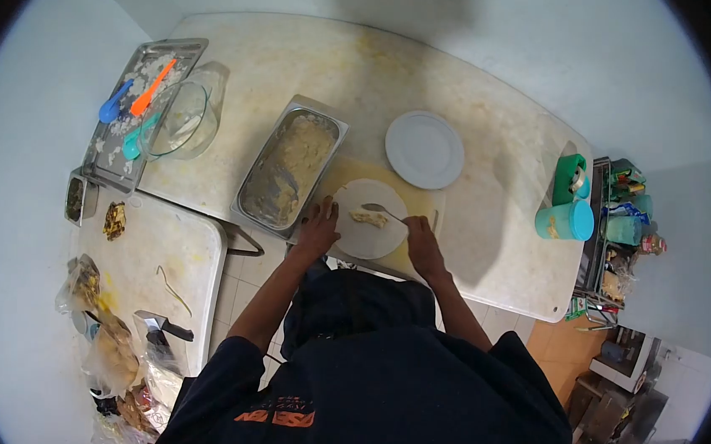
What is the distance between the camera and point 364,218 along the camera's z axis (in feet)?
2.171

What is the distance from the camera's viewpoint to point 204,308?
2.050 ft

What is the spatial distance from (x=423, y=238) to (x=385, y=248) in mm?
140

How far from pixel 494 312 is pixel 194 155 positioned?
5.949 ft

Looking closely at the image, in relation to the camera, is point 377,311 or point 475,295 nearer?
point 377,311

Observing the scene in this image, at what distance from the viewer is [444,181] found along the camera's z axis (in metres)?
0.686

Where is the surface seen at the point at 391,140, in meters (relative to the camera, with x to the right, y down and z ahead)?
(0.096, -0.220, 0.667)

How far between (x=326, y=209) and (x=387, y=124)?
0.972 feet

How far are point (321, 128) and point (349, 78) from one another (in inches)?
7.14

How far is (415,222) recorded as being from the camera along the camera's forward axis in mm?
550

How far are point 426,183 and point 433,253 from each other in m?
0.234

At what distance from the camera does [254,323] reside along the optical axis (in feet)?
1.144

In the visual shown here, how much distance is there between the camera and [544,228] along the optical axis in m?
0.685

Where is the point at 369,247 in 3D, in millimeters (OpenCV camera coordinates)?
(36, 65, 653)

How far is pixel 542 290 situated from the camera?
67.9 centimetres

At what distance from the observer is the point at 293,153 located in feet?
2.184

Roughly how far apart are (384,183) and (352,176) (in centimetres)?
8.6

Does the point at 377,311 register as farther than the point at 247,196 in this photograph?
No

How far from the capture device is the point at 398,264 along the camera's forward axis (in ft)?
2.107

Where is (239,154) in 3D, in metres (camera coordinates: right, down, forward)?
(-0.331, -0.200, 0.674)
